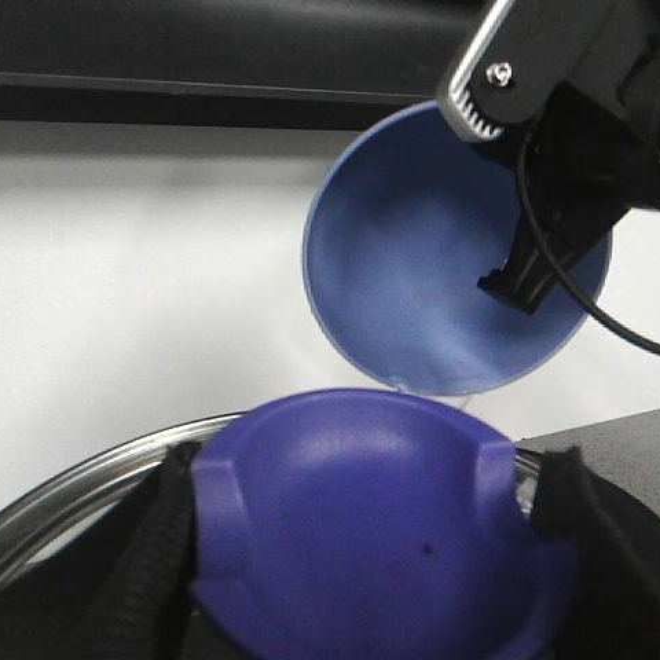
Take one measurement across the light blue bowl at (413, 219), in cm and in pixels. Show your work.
Actual span ≈ 13.7 cm
Edges: (359, 137), (487, 390)
Apparent span = √((487 − 359)² + (390 − 137)²) = 284 px
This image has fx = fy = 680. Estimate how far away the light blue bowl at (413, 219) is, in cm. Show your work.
Distance = focal length × actual span ÷ apparent span = 680 × 13.7 ÷ 284 = 32.8 cm
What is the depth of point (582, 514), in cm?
9.4
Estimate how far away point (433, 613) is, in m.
0.10
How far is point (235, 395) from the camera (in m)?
0.52
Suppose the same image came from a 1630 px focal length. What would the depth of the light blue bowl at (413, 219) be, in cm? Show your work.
Distance = focal length × actual span ÷ apparent span = 1630 × 13.7 ÷ 284 = 78.6 cm
